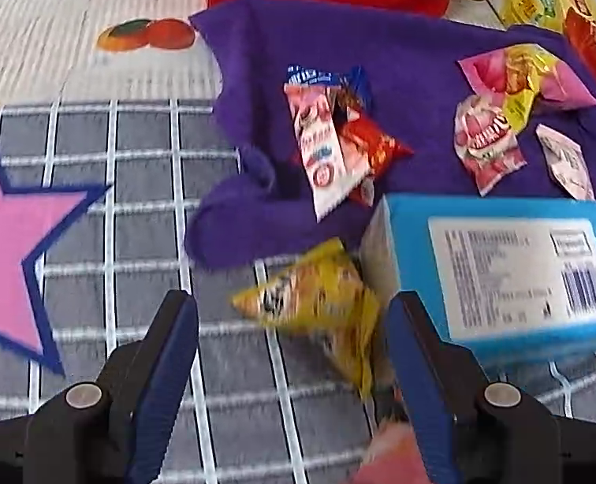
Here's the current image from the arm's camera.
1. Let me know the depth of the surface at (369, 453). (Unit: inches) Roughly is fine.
8
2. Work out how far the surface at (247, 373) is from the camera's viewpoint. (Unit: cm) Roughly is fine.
24
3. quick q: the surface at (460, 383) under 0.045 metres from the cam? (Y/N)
N
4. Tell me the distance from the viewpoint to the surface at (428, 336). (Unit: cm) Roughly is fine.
10
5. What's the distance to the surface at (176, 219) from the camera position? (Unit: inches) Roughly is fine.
11
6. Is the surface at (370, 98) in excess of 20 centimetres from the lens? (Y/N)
Y
